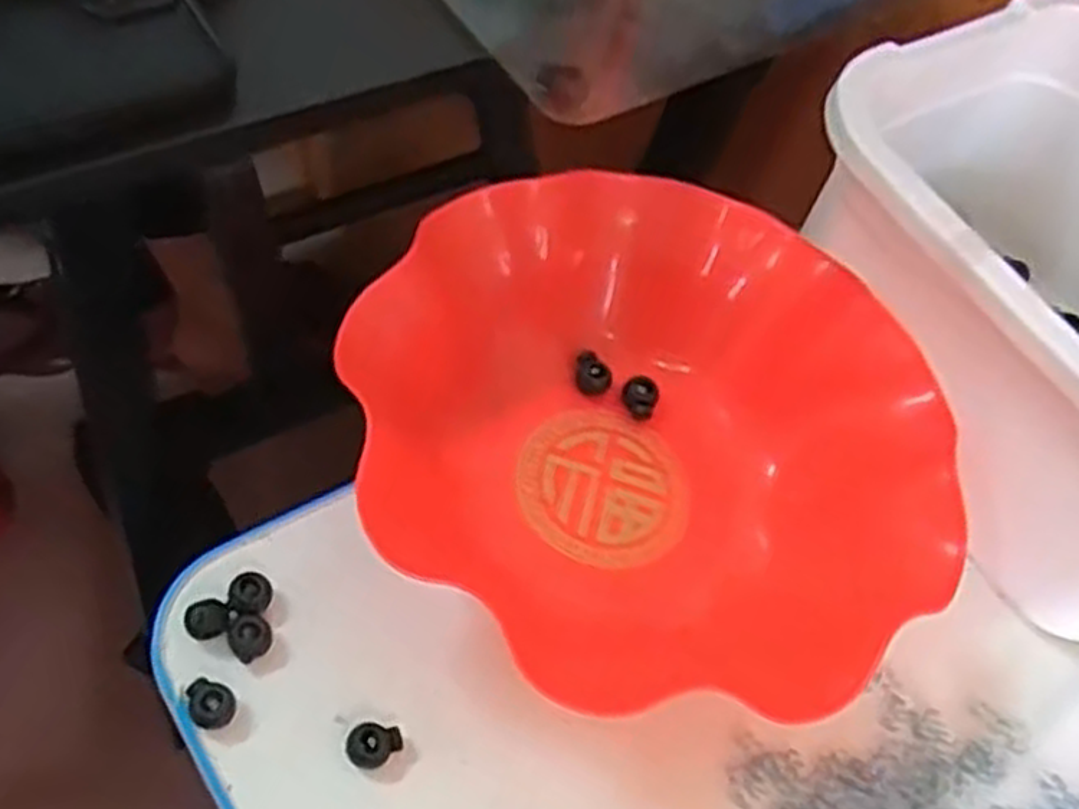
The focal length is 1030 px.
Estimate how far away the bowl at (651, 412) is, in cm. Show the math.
Opposite edges: (353, 483), (960, 483)
Real size ≈ 23.7 cm
Apparent size = 960 - 353 = 607 px
Depth = focal length × real size / apparent size = 1030 × 23.7 / 607 = 40.2 cm
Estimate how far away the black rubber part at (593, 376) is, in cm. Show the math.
Opposite edges: (591, 351), (591, 397)
Real size ≈ 2.0 cm
Apparent size = 397 - 351 = 46 px
Depth = focal length × real size / apparent size = 1030 × 2.0 / 46 = 44.8 cm
